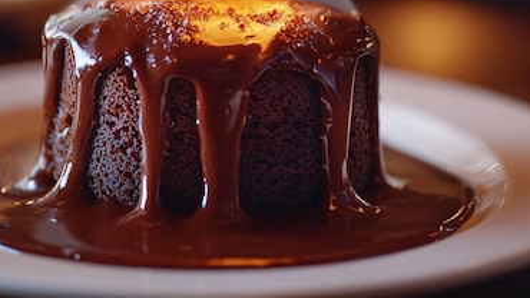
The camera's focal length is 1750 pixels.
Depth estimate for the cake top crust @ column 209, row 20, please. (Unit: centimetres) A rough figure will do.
That's 39 centimetres.
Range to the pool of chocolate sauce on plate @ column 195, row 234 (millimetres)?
The camera is 363 millimetres from the pool of chocolate sauce on plate @ column 195, row 234.
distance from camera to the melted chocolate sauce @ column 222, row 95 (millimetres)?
Roughly 373 millimetres from the viewpoint.
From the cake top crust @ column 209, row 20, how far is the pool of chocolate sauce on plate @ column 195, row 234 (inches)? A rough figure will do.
Roughly 2 inches.
